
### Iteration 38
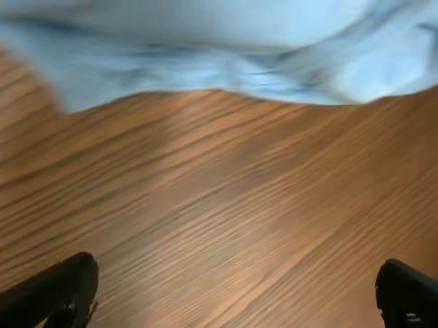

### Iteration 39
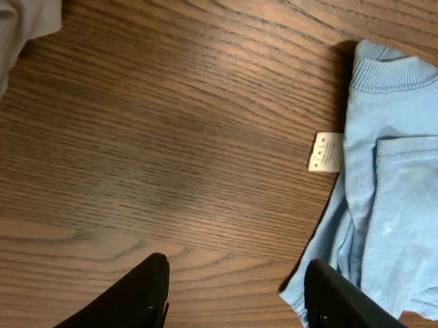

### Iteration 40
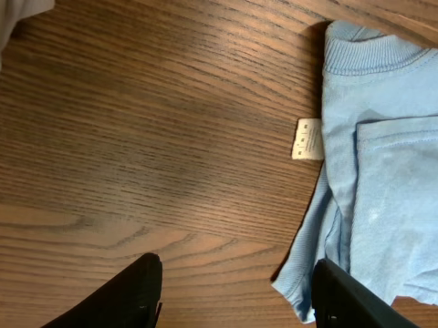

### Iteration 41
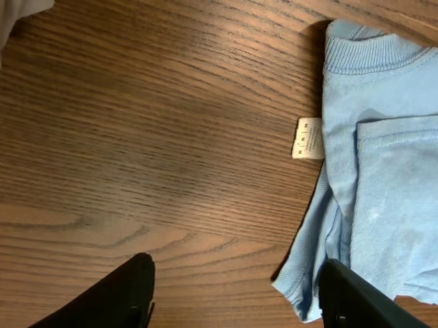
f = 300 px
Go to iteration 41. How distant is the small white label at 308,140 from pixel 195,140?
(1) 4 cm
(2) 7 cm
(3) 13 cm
2
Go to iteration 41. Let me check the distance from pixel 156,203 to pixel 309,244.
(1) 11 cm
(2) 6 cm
1
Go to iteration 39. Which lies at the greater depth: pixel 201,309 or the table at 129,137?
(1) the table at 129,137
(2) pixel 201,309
2
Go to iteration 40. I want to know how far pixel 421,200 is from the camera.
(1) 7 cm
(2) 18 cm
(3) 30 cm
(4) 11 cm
2
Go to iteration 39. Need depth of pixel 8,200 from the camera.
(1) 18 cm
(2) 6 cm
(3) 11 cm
1
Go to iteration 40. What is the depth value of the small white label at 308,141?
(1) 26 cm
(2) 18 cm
2
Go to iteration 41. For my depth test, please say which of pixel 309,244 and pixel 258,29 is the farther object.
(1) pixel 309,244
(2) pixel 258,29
1
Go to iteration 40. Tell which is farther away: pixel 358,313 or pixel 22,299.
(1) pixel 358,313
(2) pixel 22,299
2
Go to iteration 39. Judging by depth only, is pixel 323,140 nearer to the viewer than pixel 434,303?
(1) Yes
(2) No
1
